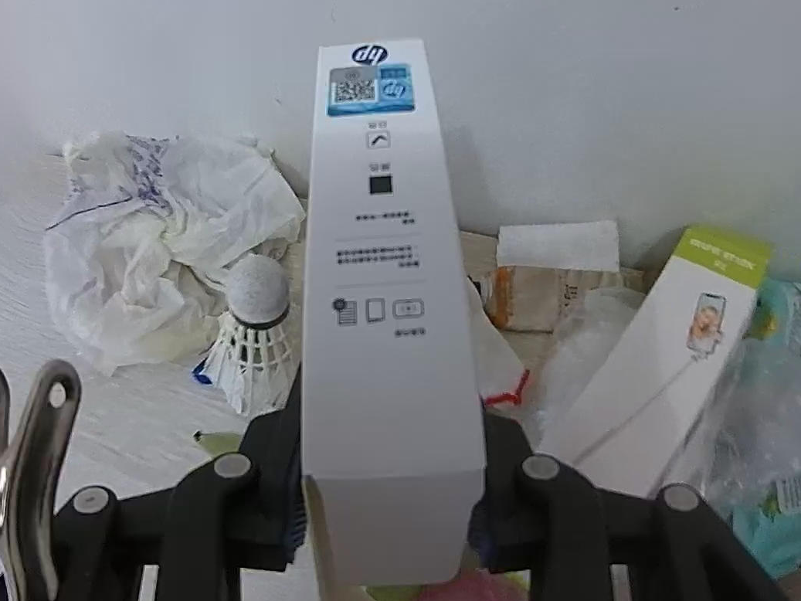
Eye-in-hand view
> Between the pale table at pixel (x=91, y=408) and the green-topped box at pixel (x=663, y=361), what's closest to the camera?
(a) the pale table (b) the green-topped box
b
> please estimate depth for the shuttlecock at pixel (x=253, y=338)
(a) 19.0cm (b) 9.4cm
a
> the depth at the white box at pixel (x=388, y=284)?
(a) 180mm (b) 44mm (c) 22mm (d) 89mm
d
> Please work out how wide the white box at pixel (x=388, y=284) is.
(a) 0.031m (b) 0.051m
a
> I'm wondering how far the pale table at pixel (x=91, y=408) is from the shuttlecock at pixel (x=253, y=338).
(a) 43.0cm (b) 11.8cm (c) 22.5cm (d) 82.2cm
b
